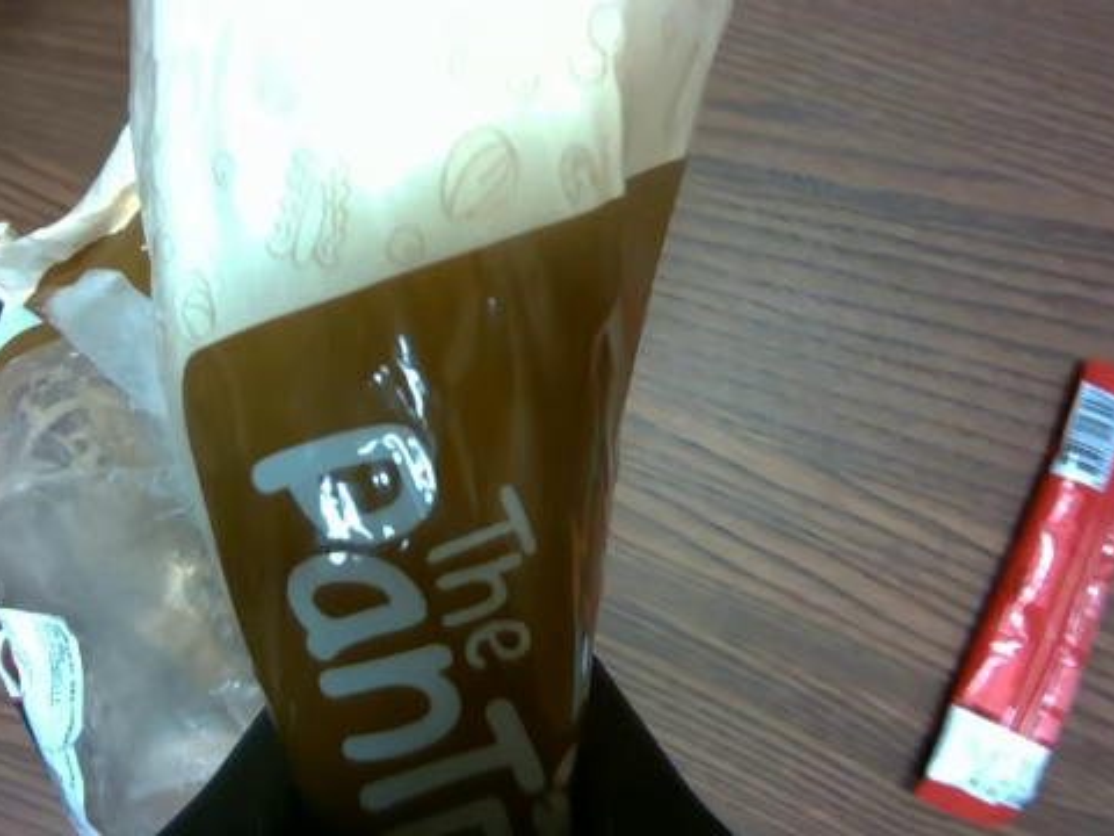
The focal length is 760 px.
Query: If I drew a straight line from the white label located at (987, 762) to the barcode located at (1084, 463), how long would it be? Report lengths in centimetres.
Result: Approx. 10.4 cm
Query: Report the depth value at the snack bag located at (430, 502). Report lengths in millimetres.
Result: Approx. 57 mm
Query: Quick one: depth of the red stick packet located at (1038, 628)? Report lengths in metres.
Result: Approx. 0.242 m
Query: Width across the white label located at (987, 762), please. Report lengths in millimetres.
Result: Approx. 33 mm
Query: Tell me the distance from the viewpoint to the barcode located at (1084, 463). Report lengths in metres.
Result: Approx. 0.248 m
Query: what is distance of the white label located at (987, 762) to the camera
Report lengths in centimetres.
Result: Approx. 24.2 cm
